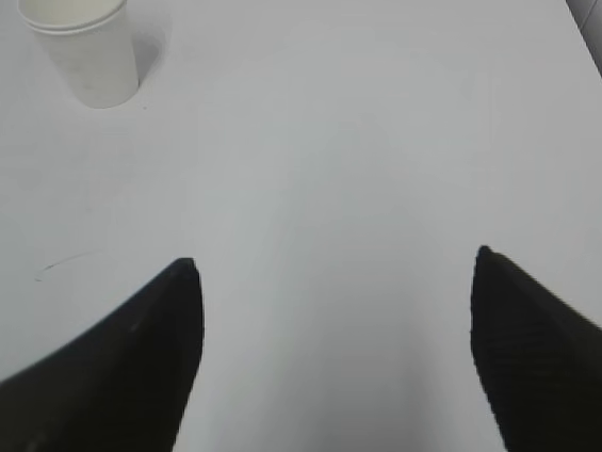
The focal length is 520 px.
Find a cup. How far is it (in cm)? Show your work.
Pixel: (84, 36)
Edge pixels: (51, 60), (126, 7)
Span in the image = sqrt((126 - 51)^2 + (60 - 7)^2) = 92 px
Real span: about 6.6 cm
Depth = focal length * real span / span in the image = 520 * 6.6 / 92 = 37.3 cm
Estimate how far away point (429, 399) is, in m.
0.310
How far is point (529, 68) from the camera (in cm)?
50.4
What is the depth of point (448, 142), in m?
0.438
